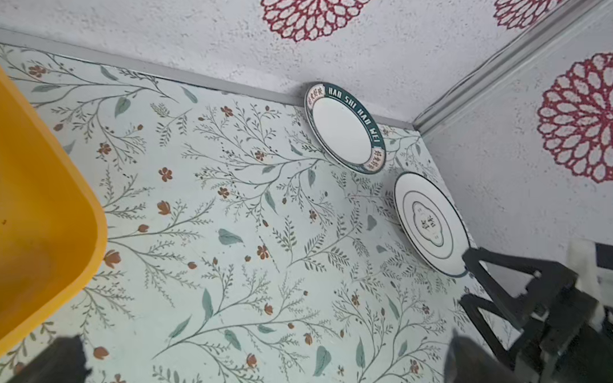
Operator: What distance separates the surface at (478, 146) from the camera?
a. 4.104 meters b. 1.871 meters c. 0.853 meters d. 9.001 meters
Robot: c
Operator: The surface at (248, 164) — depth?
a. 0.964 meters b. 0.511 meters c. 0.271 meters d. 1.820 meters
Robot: b
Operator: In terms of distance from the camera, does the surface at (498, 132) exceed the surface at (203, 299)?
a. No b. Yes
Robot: b
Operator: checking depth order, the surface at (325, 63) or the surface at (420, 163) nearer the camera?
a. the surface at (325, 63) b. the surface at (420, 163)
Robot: a
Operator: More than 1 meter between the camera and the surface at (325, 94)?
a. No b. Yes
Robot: a
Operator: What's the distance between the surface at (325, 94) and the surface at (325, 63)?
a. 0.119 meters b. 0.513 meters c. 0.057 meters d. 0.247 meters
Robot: c
